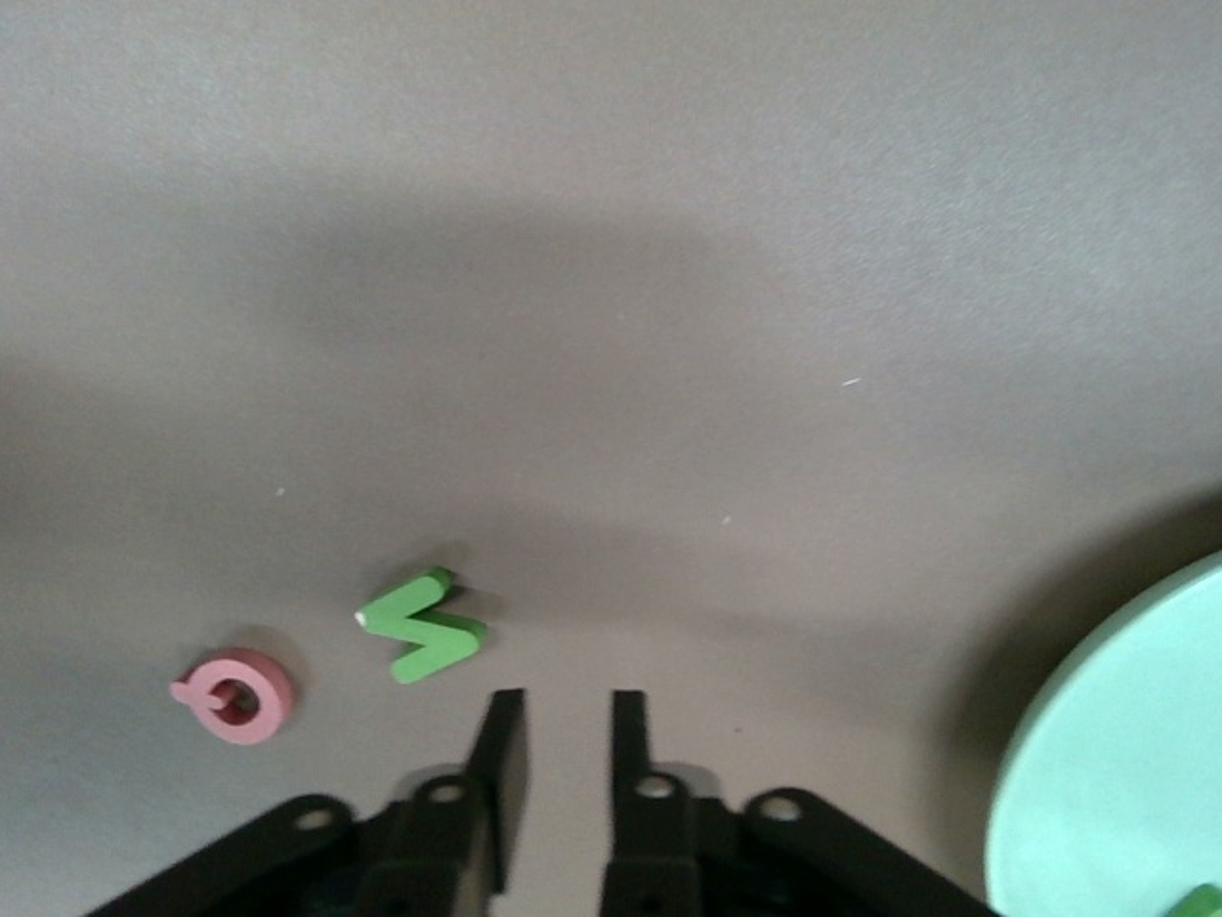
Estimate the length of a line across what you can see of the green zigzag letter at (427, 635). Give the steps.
Real size ≈ 2.9 cm
Endpoints: (397, 585), (446, 665)
Size in the image = sqrt((446 - 397)^2 + (665 - 585)^2) = 94 px
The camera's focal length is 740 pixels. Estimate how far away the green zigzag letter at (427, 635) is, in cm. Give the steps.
Depth = focal length * real size / size in the image = 740 * 2.9 / 94 = 22.8 cm
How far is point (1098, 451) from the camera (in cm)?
20.0
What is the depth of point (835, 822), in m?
0.106
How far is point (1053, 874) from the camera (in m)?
0.229
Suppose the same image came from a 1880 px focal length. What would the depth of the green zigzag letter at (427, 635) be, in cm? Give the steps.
Depth = focal length * real size / size in the image = 1880 * 2.9 / 94 = 58.0 cm
